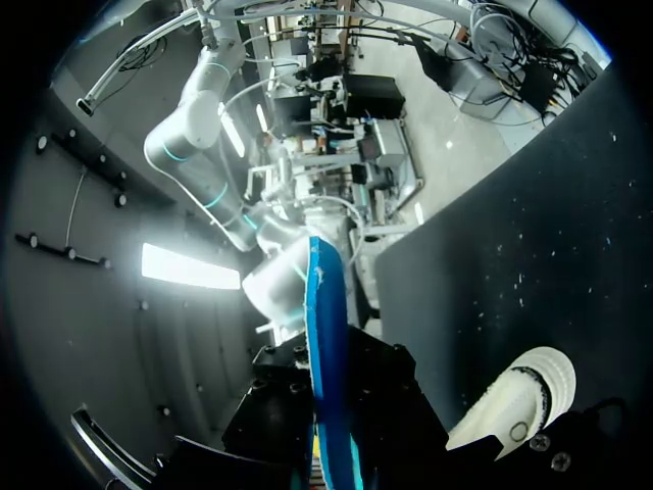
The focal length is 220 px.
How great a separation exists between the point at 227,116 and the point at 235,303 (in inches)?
156.70

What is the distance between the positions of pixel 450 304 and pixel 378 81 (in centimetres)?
221.4

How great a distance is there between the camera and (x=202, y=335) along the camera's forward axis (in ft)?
9.92

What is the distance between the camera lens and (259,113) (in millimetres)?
4399

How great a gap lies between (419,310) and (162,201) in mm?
3094

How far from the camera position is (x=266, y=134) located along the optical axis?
4.73m

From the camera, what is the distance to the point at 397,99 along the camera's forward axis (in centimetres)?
157.4

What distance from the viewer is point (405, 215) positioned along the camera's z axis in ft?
6.87

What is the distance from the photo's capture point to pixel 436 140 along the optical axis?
1.30 meters

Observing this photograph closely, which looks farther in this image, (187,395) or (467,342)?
(187,395)

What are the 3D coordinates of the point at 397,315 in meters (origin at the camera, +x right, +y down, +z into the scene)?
(0.159, 0.159, 0.498)

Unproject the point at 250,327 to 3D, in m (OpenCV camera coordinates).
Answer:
(-2.014, 1.864, 4.793)

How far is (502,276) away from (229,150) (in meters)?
5.08

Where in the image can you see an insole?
[324, 346]

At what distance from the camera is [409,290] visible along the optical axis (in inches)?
16.22

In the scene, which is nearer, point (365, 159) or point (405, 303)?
point (405, 303)

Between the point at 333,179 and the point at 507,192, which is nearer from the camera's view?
the point at 507,192

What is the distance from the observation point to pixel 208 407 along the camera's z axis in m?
2.61
